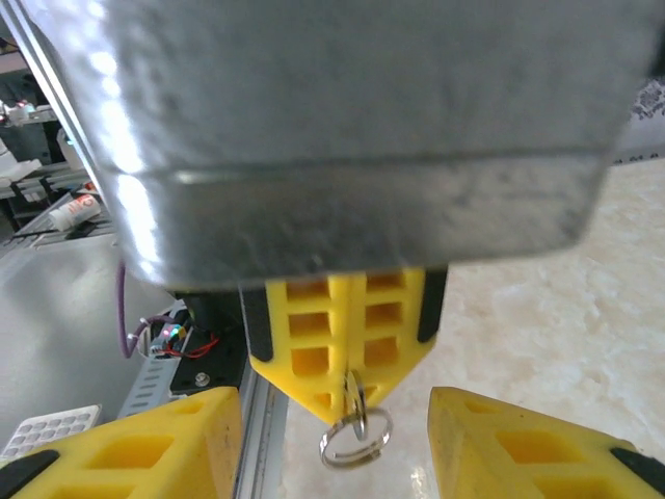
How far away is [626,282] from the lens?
41.3 cm

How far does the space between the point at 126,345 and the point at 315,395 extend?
0.423 metres

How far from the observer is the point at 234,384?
0.389 meters

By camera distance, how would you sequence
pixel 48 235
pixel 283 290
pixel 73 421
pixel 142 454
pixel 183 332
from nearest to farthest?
pixel 142 454, pixel 283 290, pixel 73 421, pixel 183 332, pixel 48 235

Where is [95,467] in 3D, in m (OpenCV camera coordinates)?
(-0.036, 0.032, 0.061)

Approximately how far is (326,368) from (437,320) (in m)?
0.032

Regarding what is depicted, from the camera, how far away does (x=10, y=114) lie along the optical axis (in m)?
1.024

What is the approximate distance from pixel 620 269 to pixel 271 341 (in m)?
0.458

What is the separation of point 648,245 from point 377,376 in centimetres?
48.1

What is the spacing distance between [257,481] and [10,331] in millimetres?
445

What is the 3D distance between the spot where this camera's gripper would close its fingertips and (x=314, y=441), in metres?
0.266

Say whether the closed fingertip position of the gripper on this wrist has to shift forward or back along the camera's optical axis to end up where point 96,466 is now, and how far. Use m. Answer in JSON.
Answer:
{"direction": "back", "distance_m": 0.031}

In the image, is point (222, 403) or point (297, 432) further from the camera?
point (297, 432)

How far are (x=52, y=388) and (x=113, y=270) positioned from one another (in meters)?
0.228

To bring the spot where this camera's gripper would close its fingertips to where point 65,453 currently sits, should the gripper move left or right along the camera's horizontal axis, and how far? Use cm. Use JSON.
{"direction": "left", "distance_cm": 4.3}

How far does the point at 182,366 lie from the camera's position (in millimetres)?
420

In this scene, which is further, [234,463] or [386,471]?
[386,471]

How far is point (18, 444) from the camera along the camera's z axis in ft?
1.183

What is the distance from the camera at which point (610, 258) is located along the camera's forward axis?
0.447 m

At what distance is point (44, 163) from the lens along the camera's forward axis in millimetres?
1143

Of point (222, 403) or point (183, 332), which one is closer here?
point (222, 403)

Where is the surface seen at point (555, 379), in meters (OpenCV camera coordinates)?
(0.185, 0.105, 0.336)

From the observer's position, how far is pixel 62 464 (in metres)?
0.061

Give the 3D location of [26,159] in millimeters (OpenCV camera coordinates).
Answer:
(-874, -269, 1154)

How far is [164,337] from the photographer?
46.1 cm

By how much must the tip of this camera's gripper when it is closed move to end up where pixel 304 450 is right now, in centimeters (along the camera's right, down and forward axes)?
(-2.3, 12.2, 23.3)

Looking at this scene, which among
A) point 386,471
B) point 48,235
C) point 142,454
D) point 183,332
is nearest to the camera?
point 142,454
